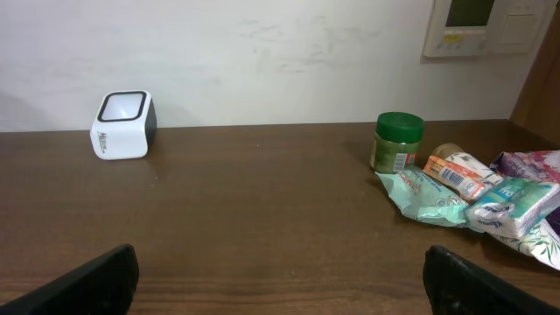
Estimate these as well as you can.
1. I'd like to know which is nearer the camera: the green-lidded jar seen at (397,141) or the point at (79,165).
Going with the green-lidded jar seen at (397,141).
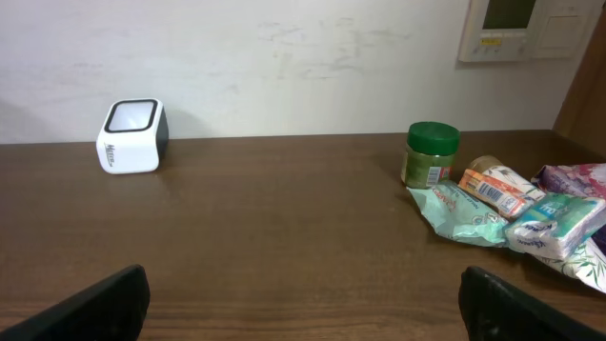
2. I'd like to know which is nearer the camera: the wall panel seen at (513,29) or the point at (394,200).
Going with the point at (394,200).
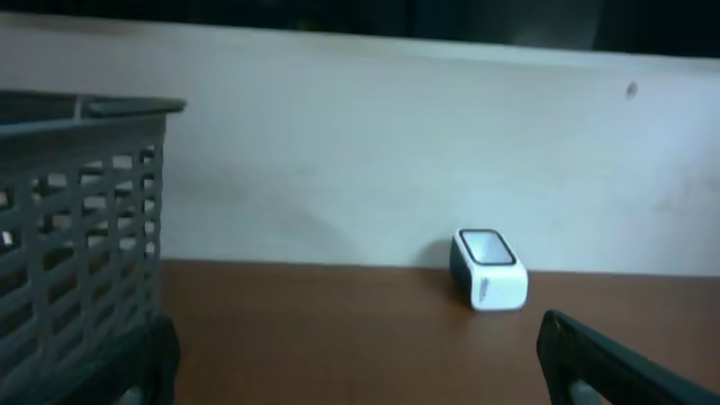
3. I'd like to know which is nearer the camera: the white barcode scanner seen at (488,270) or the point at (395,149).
Going with the white barcode scanner seen at (488,270).
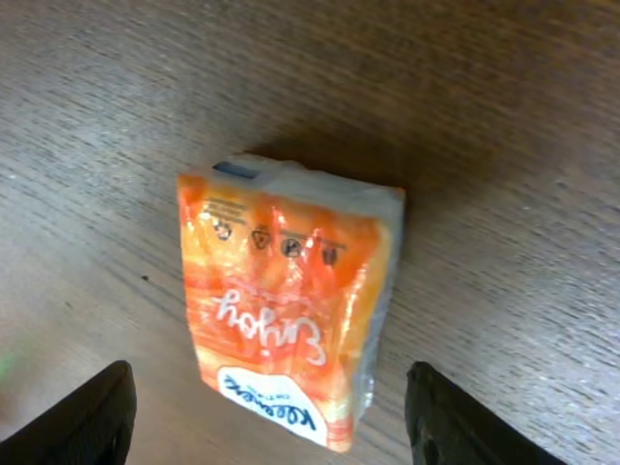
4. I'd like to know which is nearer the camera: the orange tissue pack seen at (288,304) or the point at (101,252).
Going with the orange tissue pack seen at (288,304).
